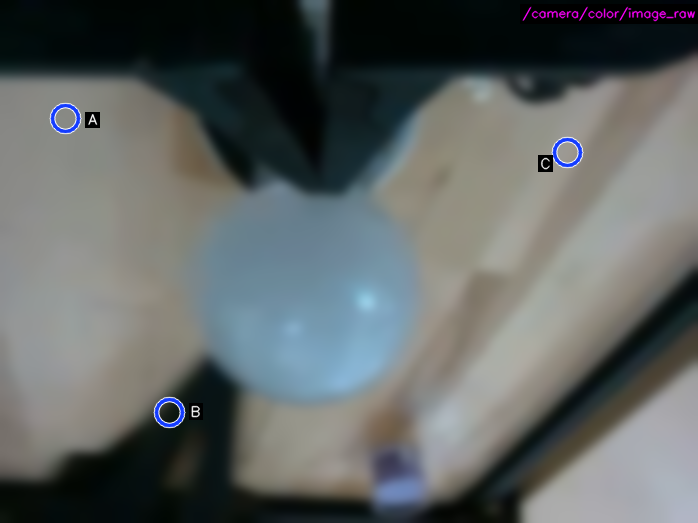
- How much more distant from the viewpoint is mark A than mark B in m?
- 0.075 m.
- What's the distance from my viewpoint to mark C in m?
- 0.244 m.
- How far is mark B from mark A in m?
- 0.153 m.
